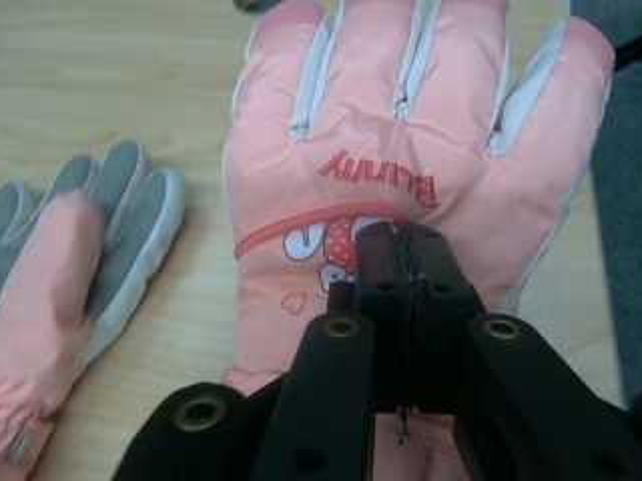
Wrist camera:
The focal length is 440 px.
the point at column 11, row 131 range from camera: 32.7 cm
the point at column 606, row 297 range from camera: 21.7 cm
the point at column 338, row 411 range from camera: 5.6 cm
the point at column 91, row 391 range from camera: 22.7 cm
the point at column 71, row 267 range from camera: 20.7 cm
